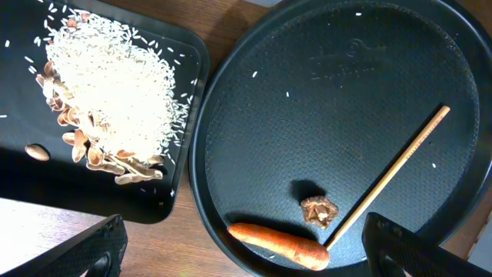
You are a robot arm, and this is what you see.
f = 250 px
<question>If a perception system reported the orange carrot's side relative to the gripper in the camera view without error, which side would it report, left or right?</question>
<answer>right</answer>
<question>To reach the shallow black tray at (55, 183) from the image centre, should the gripper move away from or towards the image's left edge?</question>
<answer>towards</answer>
<question>Is the gripper's horizontal pixel coordinate larger or smaller than the orange carrot's, when x is measured from the right edge of the camera image?</question>
<answer>larger</answer>
